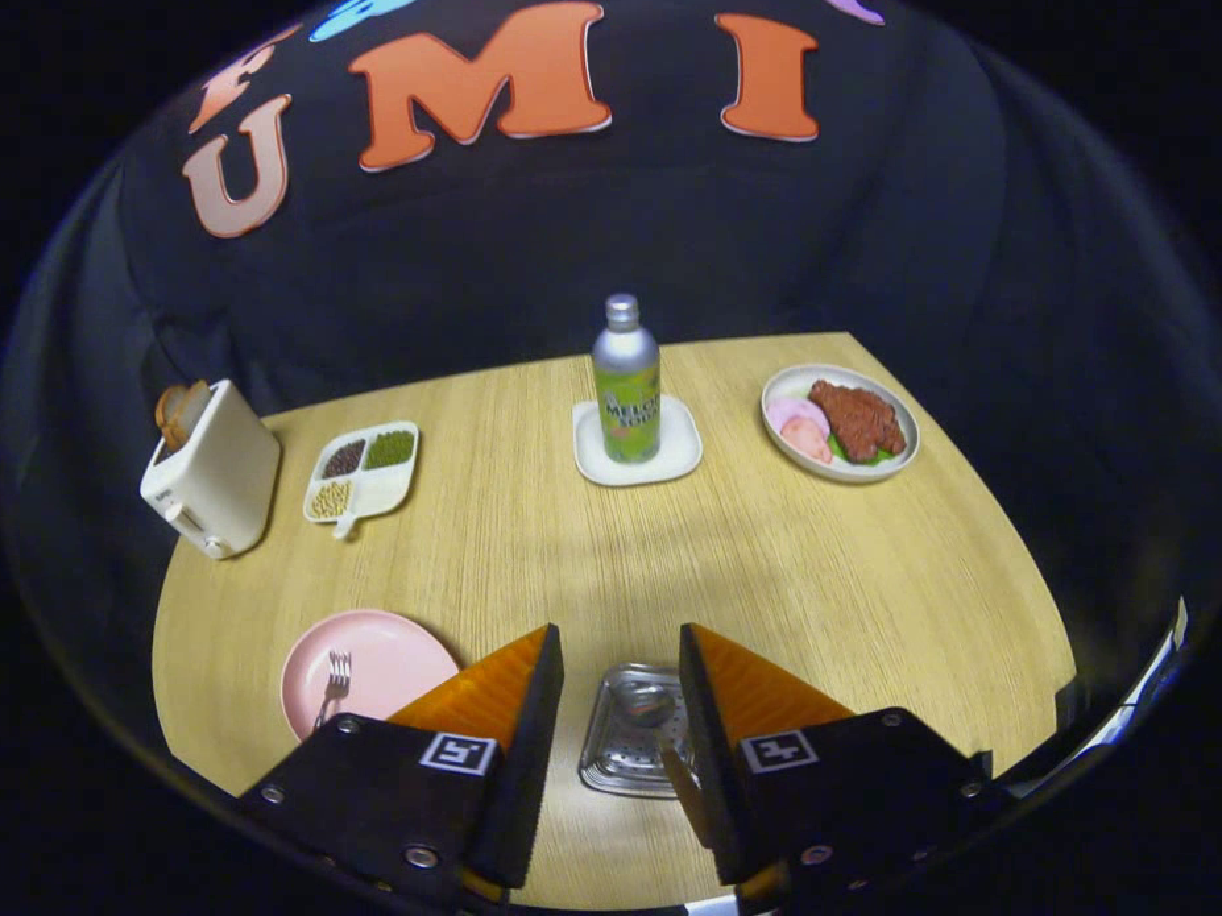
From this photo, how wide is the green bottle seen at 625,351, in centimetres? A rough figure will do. 6 centimetres.
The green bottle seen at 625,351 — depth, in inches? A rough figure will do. 14 inches.
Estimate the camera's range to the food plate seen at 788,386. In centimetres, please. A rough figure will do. 52 centimetres.
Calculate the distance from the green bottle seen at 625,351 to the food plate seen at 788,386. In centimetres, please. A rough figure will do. 27 centimetres.
